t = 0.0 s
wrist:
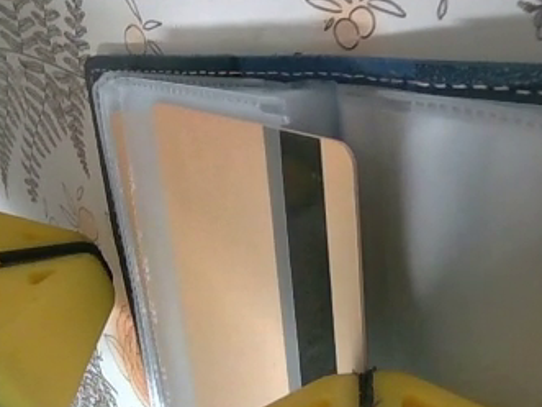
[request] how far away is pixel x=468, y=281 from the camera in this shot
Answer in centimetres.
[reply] 8.8 centimeters
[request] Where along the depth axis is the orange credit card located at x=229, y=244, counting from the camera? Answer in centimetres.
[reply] 11.6 centimeters
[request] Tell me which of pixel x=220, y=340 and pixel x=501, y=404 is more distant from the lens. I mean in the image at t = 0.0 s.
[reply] pixel x=220, y=340
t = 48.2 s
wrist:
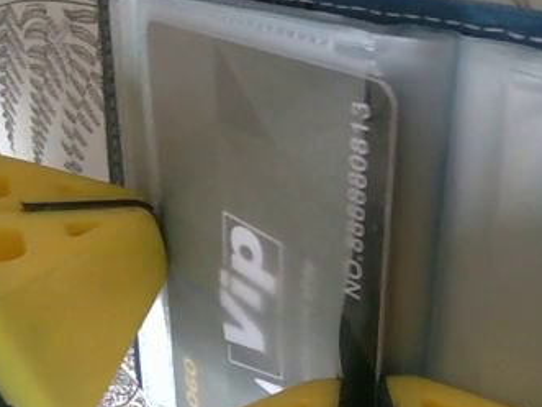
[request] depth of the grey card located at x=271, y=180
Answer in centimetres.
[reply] 9.8 centimeters
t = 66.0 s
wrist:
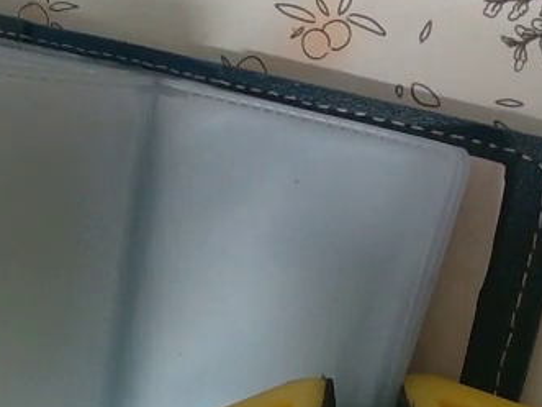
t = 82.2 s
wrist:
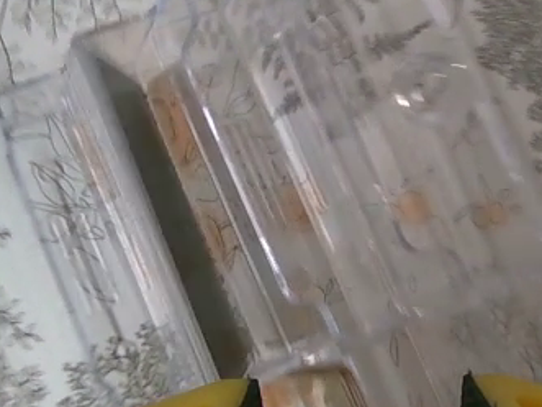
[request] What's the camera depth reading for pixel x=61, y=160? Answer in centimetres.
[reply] 21.4 centimeters
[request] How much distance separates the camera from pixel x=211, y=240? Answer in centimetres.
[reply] 21.9 centimeters
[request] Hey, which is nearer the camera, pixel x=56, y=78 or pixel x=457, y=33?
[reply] pixel x=56, y=78
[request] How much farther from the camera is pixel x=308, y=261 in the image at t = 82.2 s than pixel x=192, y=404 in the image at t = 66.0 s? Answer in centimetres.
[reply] 11.2 centimeters
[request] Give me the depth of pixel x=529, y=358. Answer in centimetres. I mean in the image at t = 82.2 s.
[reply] 23.6 centimeters
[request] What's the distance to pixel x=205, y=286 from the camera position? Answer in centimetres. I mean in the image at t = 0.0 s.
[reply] 12.8 centimeters
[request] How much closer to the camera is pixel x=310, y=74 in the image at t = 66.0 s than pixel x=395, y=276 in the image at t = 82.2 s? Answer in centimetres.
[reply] 12.7 centimeters
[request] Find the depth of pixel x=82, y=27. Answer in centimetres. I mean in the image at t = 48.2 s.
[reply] 15.1 centimeters
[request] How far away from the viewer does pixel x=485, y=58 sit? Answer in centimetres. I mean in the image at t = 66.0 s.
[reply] 9.0 centimeters
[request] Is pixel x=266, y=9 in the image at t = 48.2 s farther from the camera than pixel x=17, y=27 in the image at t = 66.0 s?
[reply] no
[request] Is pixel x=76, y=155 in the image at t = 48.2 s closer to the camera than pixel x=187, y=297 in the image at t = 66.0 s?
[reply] no
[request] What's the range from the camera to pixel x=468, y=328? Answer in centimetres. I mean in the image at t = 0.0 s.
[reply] 9.1 centimeters
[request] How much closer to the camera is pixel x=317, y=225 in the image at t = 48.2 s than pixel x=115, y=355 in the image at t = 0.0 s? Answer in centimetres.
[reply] 11.4 centimeters
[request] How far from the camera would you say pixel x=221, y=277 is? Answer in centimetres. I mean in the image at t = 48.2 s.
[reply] 11.6 centimeters
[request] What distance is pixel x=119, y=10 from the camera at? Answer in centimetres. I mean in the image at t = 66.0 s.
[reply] 12.2 centimeters
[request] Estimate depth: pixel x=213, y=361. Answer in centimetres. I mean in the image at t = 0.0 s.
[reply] 13.4 centimeters
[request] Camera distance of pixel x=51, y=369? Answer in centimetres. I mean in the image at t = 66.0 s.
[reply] 12.0 centimeters
